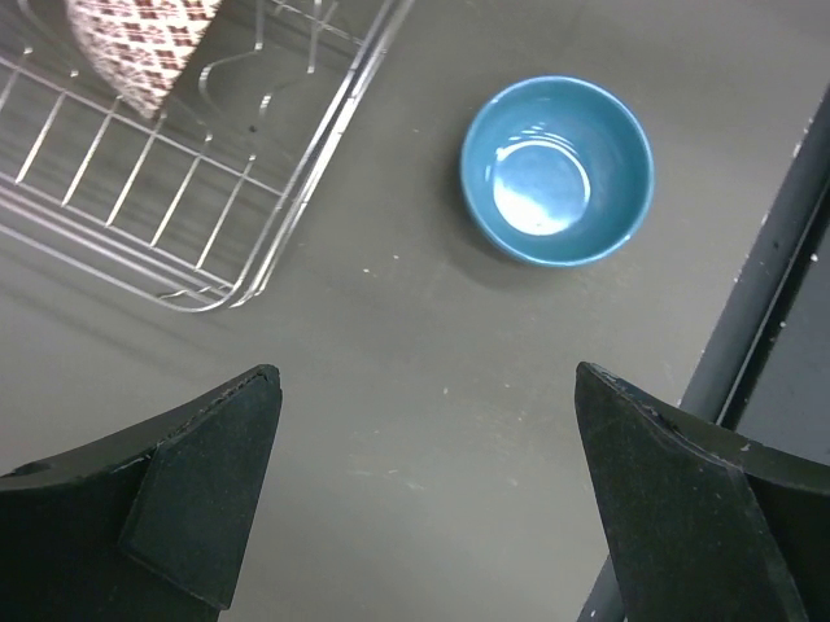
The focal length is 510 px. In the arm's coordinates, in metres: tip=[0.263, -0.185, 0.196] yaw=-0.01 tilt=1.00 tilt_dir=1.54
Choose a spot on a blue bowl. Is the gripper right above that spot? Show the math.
Blue bowl: pixel (558, 162)
Going straight down, the gripper lands at: (421, 376)
Error right in the image: about 0.091 m
Error up in the image: about 0.140 m
Image right, in the arm's axes = (cos(yaw), sin(yaw)) = (cos(-0.01), sin(-0.01)) = (1.000, -0.010)
Image up, in the arm's axes = (-sin(yaw), cos(yaw)) = (0.010, 1.000)
Move = error right * image right + error up * image up = 0.091 * (1.000, -0.010) + 0.140 * (0.010, 1.000) = (0.092, 0.139) m
New position = tip + move = (0.263, -0.185) + (0.092, 0.139) = (0.355, -0.046) m
Distance to move = sqrt(0.092^2 + 0.139^2) = 0.167 m
Lined up (within 0.02 m)? 0.167 >= 0.02, so no
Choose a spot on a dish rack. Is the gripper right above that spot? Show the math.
Dish rack: pixel (179, 206)
Going straight down, the gripper lands at: (421, 376)
Error right in the image: about -0.156 m
Error up in the image: about 0.109 m
Image right, in the arm's axes = (cos(yaw), sin(yaw)) = (cos(-0.01), sin(-0.01)) = (1.000, -0.010)
Image up, in the arm's axes = (-sin(yaw), cos(yaw)) = (0.010, 1.000)
Move = error right * image right + error up * image up = -0.156 * (1.000, -0.010) + 0.109 * (0.010, 1.000) = (-0.155, 0.111) m
New position = tip + move = (0.263, -0.185) + (-0.155, 0.111) = (0.108, -0.074) m
Distance to move = sqrt((-0.155)^2 + 0.111^2) = 0.191 m
Lined up (within 0.02 m)? 0.191 >= 0.02, so no
